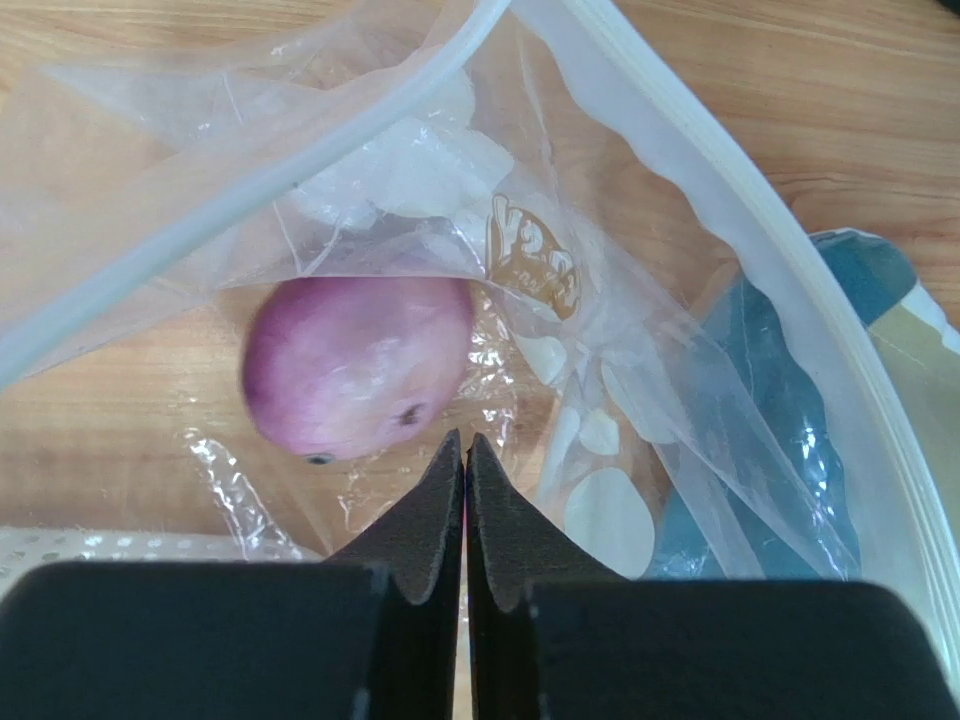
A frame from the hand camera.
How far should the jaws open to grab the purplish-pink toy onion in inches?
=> 2.9 inches
